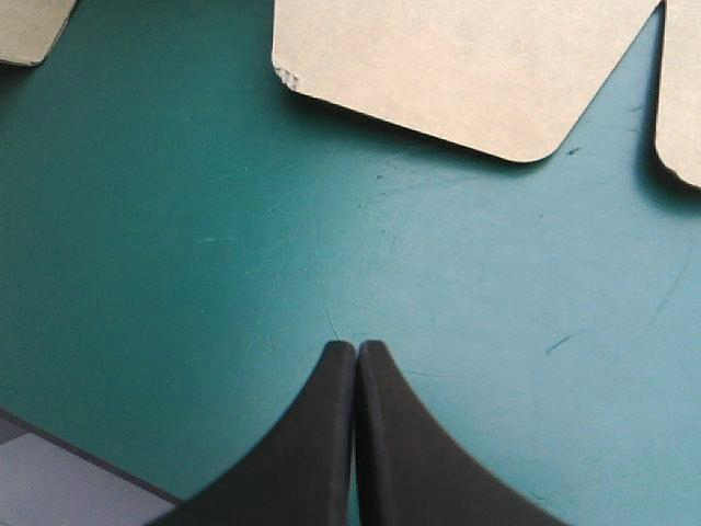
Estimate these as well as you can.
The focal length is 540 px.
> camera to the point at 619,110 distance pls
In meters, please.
Roughly 0.23 m from the viewpoint.
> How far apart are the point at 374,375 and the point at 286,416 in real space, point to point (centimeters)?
Estimated: 2 cm.
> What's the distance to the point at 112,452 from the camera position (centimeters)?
I'd say 20 cm.
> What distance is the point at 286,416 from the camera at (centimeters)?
Maybe 9 cm.
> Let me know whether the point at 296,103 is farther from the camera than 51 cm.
no
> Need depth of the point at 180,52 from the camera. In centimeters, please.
Roughly 26 cm.
